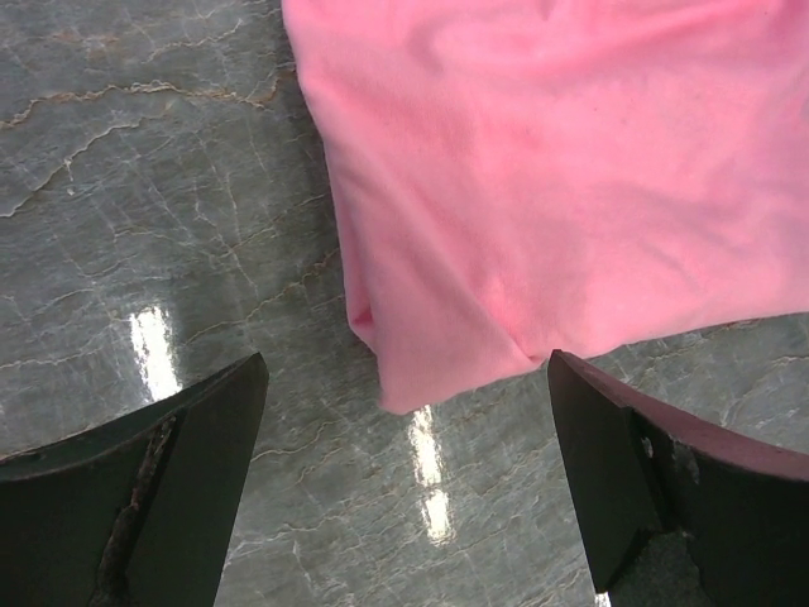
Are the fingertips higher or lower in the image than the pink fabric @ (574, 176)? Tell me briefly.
In the image, the fingertips appear lower than the pink fabric @ (574, 176).
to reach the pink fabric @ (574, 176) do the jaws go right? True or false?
true
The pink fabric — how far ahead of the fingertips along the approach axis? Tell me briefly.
The pink fabric: 3.1 inches.
